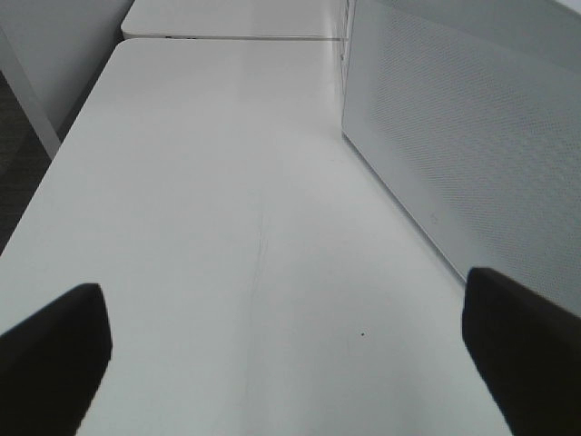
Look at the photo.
I need to know: is pixel x=394, y=17 nearer the camera than pixel x=273, y=180 is? Return JSON.

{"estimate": true}

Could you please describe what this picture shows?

A mostly bare, white tabletop is seen from above between two dark gripper fingers, with a grey panel standing along the right side and a darker floor area at the upper left.

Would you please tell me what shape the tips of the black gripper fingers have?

Rounded

Which of pixel x=520, y=183 and the white tabletop near x=226, y=200 is at the greater distance from the camera? Return JSON.

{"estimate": "white tabletop near x=226, y=200"}

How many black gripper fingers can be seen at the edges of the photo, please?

Two

